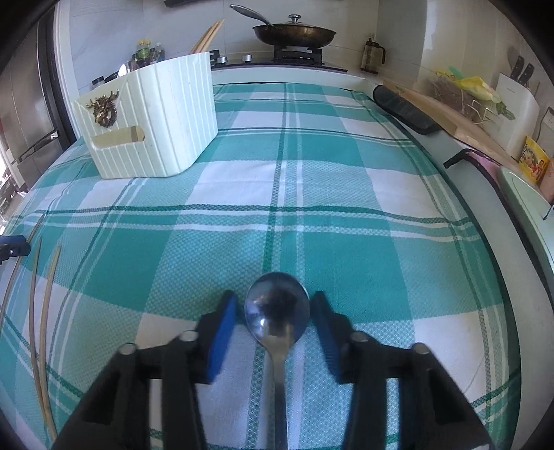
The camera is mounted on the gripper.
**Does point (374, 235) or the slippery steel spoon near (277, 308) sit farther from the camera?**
point (374, 235)

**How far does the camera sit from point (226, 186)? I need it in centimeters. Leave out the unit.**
19.2

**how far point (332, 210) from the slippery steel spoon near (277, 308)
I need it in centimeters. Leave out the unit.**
10.0

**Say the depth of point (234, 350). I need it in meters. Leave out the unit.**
0.106

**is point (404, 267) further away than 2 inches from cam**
Yes

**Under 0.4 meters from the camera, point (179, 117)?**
Yes

